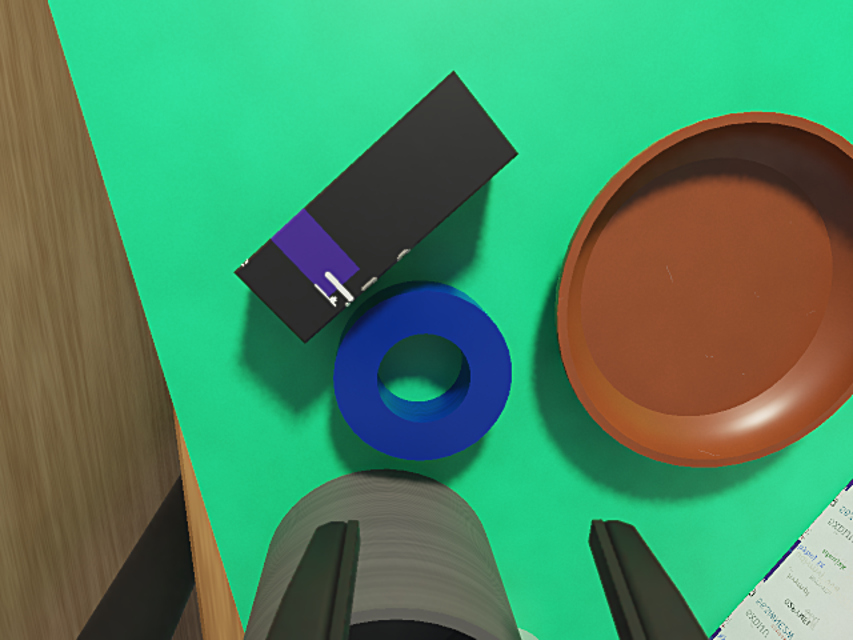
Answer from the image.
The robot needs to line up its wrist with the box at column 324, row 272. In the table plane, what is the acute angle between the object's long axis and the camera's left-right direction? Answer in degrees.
41 deg
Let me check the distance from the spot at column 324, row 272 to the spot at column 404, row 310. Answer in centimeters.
3.1 cm
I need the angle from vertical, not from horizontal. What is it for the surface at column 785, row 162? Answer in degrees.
53 deg
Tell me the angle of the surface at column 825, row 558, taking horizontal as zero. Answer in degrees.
90 deg
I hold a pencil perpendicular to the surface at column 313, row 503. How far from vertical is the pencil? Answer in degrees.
90 deg
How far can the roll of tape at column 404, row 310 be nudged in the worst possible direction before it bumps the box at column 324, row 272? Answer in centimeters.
0.7 cm
